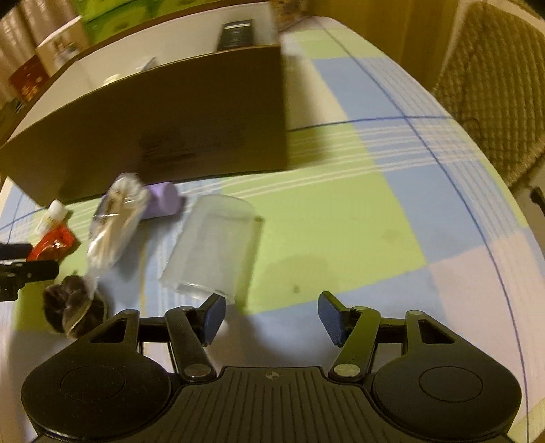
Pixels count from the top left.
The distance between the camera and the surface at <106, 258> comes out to 161 mm.
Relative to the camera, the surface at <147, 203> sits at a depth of 185 mm.
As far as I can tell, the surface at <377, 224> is 192 mm from the camera.
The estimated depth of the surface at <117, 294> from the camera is 184 mm.
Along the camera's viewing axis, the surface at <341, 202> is 206 mm out.
